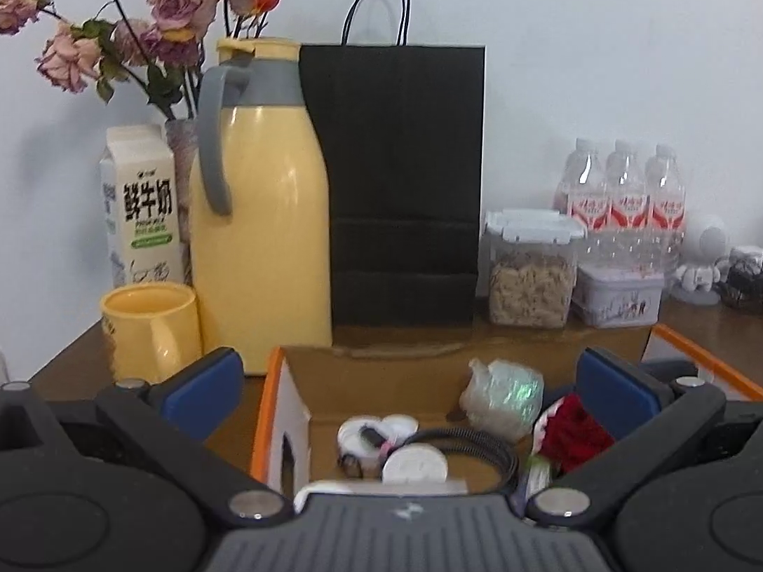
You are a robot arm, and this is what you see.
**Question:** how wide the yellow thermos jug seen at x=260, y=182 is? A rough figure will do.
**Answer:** Roughly 0.13 meters

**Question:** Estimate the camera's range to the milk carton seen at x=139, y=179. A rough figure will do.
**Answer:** Roughly 0.51 meters

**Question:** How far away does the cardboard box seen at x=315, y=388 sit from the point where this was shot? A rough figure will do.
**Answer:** Roughly 0.39 meters

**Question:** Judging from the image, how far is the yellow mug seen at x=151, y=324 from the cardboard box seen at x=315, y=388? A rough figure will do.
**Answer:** Roughly 0.15 meters

